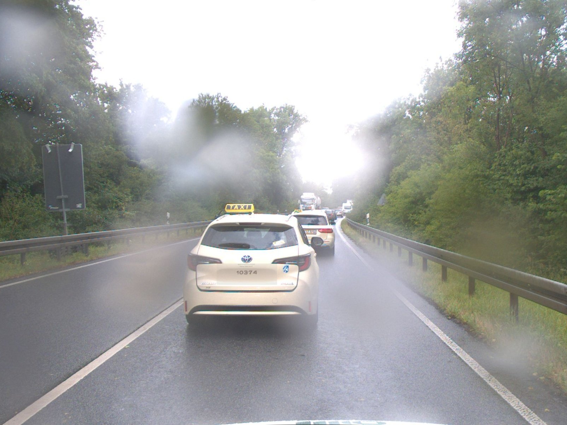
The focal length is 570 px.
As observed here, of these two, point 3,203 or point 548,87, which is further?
point 3,203

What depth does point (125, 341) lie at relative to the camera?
677 centimetres

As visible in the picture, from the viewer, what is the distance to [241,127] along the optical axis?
203ft

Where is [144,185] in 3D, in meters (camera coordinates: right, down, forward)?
(-8.05, -1.49, 33.69)

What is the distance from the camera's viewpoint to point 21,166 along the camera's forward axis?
17936 millimetres

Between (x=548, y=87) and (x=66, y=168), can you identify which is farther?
(x=66, y=168)

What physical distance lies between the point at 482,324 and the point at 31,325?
19.3ft

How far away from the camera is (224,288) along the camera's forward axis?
6694 mm

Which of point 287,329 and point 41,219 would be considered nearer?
point 287,329

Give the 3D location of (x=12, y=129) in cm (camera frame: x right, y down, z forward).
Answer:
(-826, -242, 1786)

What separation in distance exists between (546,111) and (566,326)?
29.2 ft

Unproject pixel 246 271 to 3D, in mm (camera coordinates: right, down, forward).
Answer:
(-426, 663, 6733)

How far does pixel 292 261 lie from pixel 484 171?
46.3ft

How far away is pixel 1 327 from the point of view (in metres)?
7.63

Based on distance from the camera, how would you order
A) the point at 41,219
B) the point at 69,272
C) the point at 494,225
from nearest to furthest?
the point at 69,272, the point at 494,225, the point at 41,219

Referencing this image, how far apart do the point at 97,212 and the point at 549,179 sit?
59.6 feet

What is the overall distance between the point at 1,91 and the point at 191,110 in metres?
43.3

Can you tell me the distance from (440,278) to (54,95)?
46.3 ft

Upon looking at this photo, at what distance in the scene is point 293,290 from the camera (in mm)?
6734

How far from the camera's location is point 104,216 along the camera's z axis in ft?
86.6

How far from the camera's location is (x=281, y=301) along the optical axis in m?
6.67

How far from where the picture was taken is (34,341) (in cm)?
697

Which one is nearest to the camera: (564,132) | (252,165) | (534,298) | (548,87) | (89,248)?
(534,298)
